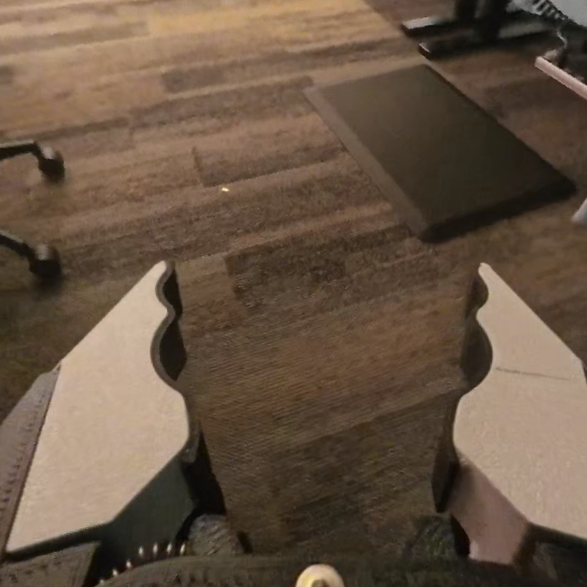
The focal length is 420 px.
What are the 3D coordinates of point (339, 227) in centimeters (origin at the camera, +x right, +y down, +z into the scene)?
(12.6, -16.6, 107.6)

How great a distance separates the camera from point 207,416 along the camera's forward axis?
2.633ft

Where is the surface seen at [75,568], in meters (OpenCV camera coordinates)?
(-0.028, 0.036, 0.058)

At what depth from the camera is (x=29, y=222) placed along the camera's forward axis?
1.15 meters

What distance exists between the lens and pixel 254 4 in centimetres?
199.0

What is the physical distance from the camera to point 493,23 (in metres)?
1.57

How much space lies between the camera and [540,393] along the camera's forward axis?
0.255ft

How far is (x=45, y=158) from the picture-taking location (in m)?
1.22

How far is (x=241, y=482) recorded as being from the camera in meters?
0.73

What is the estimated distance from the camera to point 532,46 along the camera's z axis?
1616mm

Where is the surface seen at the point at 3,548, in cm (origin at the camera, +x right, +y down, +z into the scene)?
(-3.9, 3.5, 6.1)

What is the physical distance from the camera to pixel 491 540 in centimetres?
6.5
